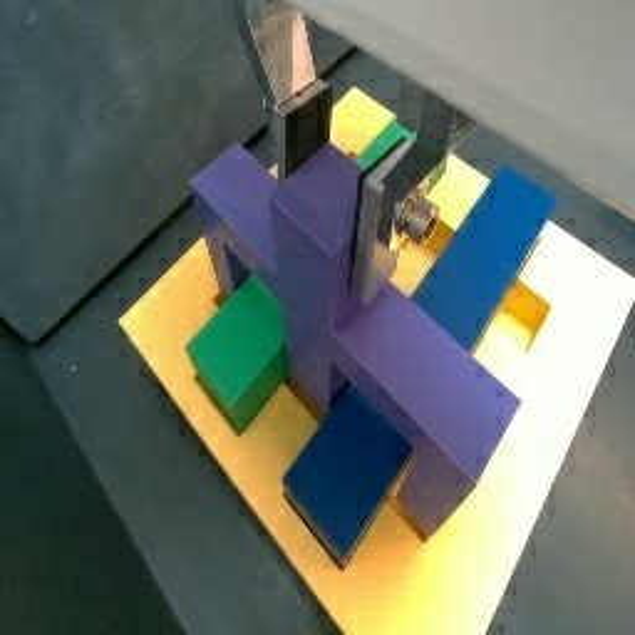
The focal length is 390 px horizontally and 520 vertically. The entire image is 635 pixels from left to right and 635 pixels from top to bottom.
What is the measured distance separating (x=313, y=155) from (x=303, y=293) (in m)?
0.039

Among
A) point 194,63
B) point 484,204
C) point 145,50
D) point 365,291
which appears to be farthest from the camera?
point 194,63

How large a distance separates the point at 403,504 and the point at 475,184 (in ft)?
0.583

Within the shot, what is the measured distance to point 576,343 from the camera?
0.222 meters

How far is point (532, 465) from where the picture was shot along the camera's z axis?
197 millimetres

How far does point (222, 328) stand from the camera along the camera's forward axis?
0.202 meters

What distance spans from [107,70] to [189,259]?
14.9cm

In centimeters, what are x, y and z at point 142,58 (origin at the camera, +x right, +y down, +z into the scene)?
(-13.7, -16.1, 31.5)

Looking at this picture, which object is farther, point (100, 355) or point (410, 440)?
point (100, 355)

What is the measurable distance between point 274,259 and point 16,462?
163 mm

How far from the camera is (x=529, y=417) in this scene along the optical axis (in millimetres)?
207

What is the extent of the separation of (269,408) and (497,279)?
0.442 ft

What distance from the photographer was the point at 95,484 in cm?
24.9

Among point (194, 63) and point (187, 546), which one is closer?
point (187, 546)

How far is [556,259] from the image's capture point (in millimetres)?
246

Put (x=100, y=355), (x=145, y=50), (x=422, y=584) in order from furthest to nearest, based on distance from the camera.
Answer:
1. (x=145, y=50)
2. (x=100, y=355)
3. (x=422, y=584)

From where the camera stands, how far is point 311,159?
0.463 feet

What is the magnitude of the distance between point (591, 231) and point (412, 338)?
270mm

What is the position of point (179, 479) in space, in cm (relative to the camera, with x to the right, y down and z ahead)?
(-8.5, 7.8, 25.2)

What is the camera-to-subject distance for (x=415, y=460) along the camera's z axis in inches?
5.98

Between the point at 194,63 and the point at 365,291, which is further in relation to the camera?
the point at 194,63

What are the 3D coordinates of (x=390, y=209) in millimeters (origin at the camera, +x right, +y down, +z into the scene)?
(23, -24, 111)

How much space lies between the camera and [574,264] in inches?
9.60
